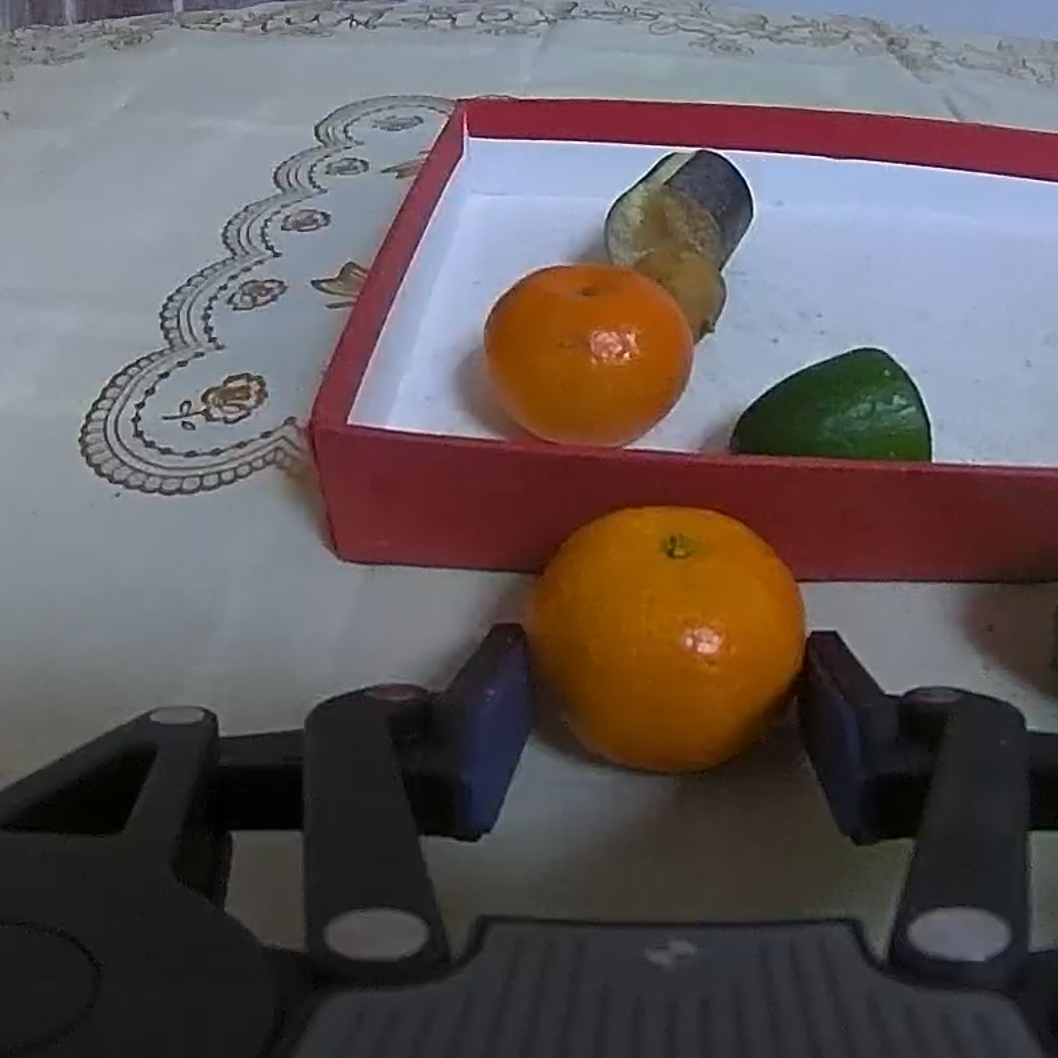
The orange at <664, 620> — how wide is it in reality? Roughly is fine. Roughly 0.04 m.
Compare the orange at <664, 620> with the red-walled tray: which one is closer to the camera? The orange, I think.
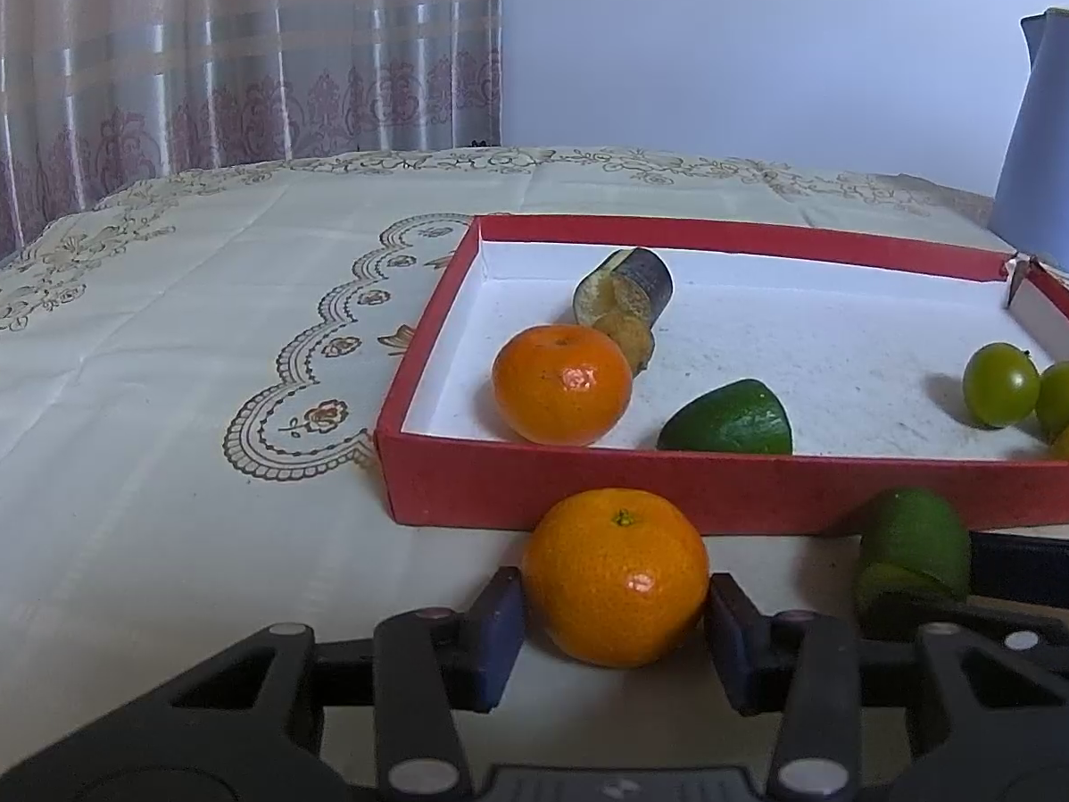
Compare the red-walled tray with the orange at <616, 565>: which one is closer to the camera? The orange, I think.
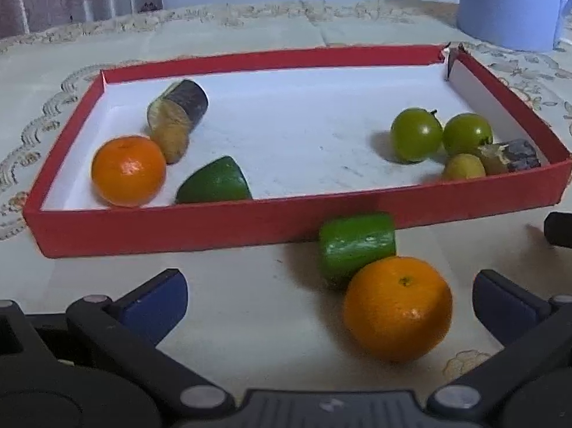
Compare the orange at <396, 303> with the blue kettle: which one is closer to the camera? The orange, I think.
